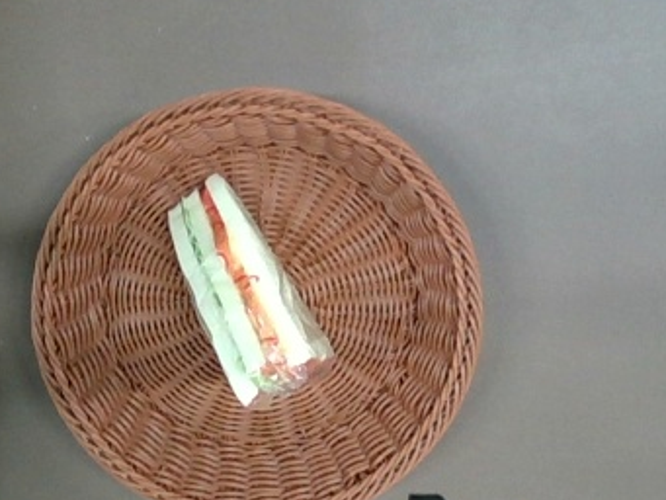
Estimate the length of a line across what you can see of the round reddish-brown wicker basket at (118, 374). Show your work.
Actual size ~ 29.2 cm
Opposite edges: (32, 307), (481, 307)
Size in the image = 481 - 32 = 449 px
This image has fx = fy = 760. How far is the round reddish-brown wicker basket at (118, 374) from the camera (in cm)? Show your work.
Depth = focal length * actual size / size in the image = 760 * 29.2 / 449 = 49.4 cm
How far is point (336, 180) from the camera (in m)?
0.52
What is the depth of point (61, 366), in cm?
49.8
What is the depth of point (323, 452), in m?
0.53
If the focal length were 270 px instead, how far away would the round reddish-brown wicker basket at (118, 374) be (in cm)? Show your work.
Depth = focal length * actual size / size in the image = 270 * 29.2 / 449 = 17.6 cm
